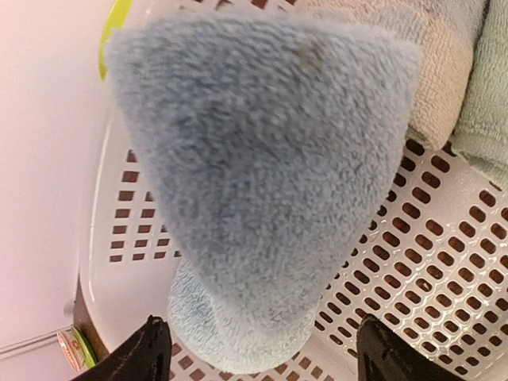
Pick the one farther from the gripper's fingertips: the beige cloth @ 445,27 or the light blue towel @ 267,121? the beige cloth
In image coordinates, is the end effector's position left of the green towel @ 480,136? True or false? true
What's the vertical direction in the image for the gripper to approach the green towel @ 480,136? up
